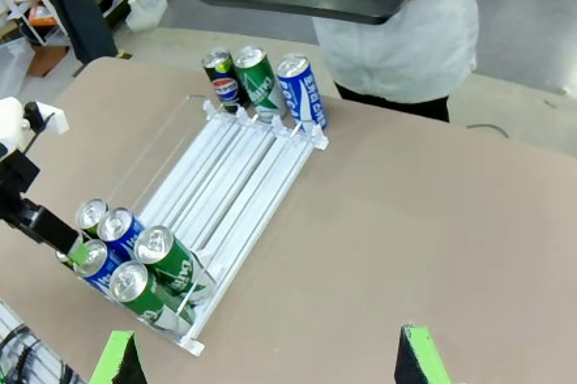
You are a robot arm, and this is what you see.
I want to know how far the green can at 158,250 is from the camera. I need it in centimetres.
In this image, the depth of the green can at 158,250 is roughly 53.5 cm.
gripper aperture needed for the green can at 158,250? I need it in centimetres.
The width across the green can at 158,250 works out to 5.0 cm.
